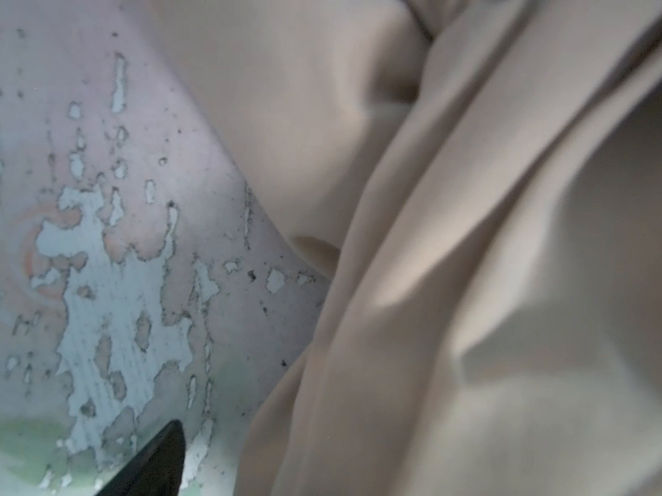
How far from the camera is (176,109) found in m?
0.09

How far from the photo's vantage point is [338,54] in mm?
80

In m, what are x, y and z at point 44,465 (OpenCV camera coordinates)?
(-0.107, 0.075, 0.086)

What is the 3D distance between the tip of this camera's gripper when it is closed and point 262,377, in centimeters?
2.1

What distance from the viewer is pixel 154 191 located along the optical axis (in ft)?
0.29

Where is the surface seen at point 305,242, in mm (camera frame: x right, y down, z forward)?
(-10, -1, 98)

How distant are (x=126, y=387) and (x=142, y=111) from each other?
9.0 centimetres

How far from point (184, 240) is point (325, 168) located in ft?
0.17

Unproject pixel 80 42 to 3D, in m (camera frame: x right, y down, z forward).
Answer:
(-0.078, -0.060, 0.082)

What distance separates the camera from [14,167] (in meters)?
0.08

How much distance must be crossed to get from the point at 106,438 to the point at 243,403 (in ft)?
0.17

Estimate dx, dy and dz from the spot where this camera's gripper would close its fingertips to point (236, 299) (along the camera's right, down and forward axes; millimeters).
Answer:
(-23, -40, 7)

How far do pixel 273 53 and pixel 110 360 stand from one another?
4.36 inches

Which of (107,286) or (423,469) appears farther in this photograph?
(107,286)

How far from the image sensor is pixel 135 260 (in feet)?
0.29

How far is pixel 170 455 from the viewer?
0.07m

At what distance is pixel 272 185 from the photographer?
9.4 cm

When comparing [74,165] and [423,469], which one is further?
[74,165]

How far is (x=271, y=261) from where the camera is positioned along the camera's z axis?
9.8 centimetres

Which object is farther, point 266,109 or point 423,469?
point 266,109

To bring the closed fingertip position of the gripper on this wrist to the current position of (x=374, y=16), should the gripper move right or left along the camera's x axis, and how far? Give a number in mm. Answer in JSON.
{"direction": "right", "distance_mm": 22}

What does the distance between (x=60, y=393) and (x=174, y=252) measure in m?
0.06

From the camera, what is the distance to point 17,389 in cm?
8.4

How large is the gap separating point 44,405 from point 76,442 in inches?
0.68
